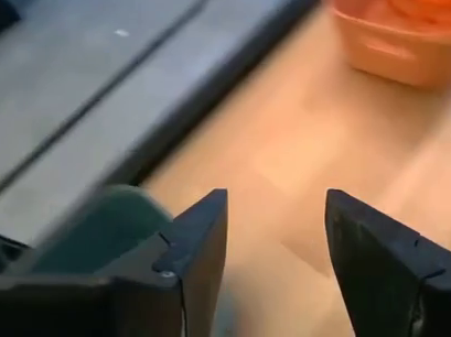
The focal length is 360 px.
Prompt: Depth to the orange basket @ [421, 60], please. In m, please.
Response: The orange basket sits about 0.222 meters away.

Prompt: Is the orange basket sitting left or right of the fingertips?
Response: Looks like right.

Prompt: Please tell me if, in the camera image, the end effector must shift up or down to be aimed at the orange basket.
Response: Nudge it up.

